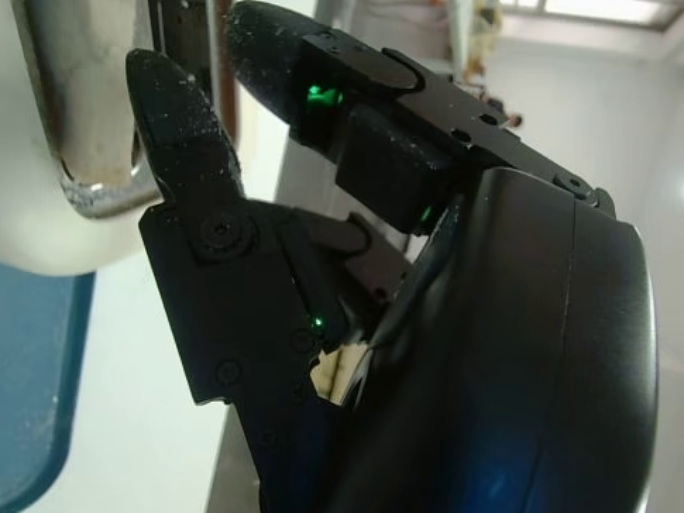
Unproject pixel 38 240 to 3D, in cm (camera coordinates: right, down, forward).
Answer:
(-8.6, -0.5, 12.2)

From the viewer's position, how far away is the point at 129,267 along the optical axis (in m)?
0.366

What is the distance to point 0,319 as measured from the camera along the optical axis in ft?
0.917

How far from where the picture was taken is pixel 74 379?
0.343 m

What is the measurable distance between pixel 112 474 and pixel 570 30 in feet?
16.487

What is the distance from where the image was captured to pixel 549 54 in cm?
410.3

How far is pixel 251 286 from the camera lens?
77 millimetres

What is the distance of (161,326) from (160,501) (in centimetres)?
25.1

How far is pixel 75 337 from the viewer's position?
1.098 feet

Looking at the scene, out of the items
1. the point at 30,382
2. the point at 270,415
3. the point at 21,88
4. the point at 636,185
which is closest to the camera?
the point at 270,415

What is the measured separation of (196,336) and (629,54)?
5206 millimetres

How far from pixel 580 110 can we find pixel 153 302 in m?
4.650

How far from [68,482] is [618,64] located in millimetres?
5096

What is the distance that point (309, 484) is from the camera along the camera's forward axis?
0.067 metres

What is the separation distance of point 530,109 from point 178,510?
4.472 meters

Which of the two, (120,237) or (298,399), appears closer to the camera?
(298,399)

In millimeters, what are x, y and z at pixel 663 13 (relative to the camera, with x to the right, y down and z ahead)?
(2902, -2198, 3725)

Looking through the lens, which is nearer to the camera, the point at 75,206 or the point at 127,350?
the point at 75,206

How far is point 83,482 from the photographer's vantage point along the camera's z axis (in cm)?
38.9

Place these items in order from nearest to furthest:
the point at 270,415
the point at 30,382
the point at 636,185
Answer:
the point at 270,415, the point at 30,382, the point at 636,185

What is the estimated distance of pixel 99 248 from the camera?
0.139 meters

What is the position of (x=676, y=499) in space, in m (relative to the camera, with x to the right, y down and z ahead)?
(2.411, 1.755, 2.908)

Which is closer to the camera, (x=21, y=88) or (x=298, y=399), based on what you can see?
(x=298, y=399)
